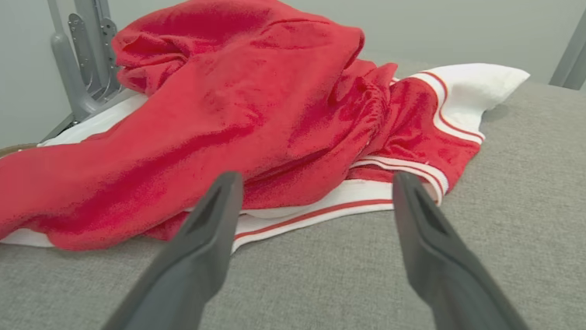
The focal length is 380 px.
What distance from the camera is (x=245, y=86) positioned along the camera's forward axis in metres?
0.223

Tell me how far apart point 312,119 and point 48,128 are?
2.357 feet

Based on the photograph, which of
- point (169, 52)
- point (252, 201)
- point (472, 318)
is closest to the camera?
point (472, 318)

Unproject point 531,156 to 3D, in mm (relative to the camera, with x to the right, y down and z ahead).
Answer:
(193, -7, 300)

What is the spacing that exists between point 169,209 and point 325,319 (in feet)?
0.325

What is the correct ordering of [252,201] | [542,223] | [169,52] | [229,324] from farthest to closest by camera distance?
[169,52]
[542,223]
[252,201]
[229,324]

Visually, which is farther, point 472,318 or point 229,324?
point 229,324

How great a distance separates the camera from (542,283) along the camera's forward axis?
0.688 ft

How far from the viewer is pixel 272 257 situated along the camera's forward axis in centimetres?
21.5

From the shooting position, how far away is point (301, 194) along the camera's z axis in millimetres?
217

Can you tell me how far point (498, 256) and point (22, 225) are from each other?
271mm

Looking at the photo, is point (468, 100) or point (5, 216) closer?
point (5, 216)

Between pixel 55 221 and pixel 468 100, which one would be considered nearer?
pixel 55 221

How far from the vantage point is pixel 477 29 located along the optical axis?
72.1cm

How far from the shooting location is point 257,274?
0.679 ft

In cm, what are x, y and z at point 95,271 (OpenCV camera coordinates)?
(-10.5, 5.7, 20.4)

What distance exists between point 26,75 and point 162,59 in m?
0.527

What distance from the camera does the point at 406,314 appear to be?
0.194 m

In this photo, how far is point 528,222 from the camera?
0.795ft

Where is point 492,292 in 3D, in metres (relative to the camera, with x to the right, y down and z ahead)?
(0.036, 0.023, 0.067)

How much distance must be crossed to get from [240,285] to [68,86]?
0.748 m

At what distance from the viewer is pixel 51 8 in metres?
0.702

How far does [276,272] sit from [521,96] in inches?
13.42
